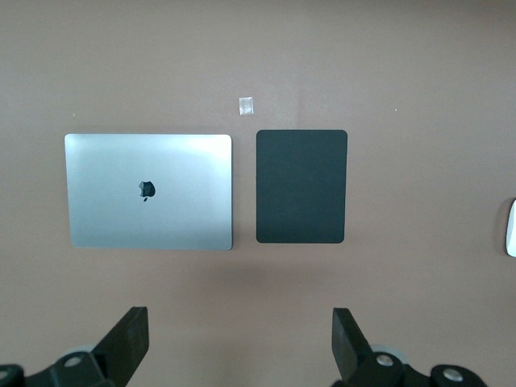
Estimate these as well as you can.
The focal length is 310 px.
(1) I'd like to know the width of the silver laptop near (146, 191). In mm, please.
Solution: 210
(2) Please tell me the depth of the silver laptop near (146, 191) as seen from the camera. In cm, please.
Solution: 57.1
